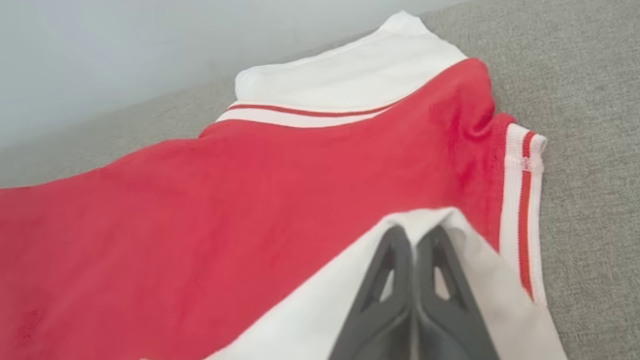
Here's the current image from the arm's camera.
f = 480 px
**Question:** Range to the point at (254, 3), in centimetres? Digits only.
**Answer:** 50.0

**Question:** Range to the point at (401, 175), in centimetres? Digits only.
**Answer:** 20.6

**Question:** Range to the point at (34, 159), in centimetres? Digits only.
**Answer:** 45.4

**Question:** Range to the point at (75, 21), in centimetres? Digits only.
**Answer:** 54.8

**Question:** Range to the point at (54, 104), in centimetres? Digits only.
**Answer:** 63.2

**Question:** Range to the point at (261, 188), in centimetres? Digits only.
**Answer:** 24.6

